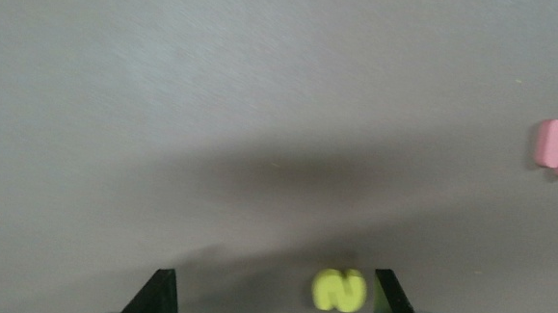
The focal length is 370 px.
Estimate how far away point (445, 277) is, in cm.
20.1
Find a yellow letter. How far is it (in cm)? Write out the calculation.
Pixel: (339, 291)
Edge pixels: (312, 289), (365, 291)
Span in pixels = sqrt((365 - 312)**2 + (291 - 289)**2) = 53 px
Physical span ~ 2.6 cm
Depth = focal length * physical span / span in pixels = 370 * 2.6 / 53 = 18.2 cm
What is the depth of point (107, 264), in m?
0.18
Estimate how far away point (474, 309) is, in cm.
20.4
